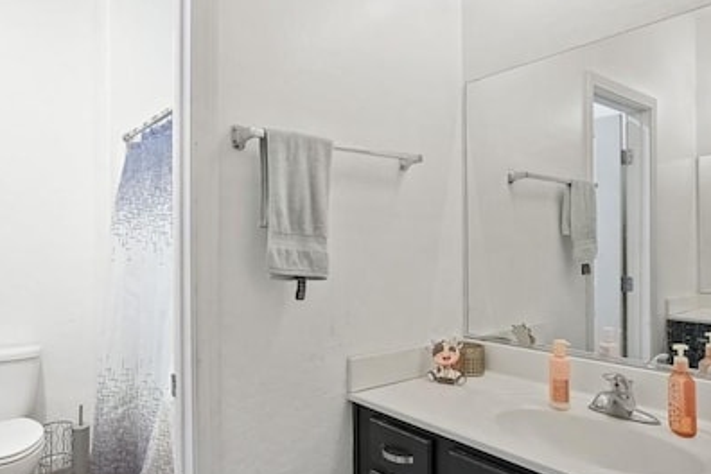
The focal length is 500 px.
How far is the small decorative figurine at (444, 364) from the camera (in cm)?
161.6
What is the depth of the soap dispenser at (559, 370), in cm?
139.4
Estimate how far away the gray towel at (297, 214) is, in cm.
130.2
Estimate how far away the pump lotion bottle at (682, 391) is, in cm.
116.9
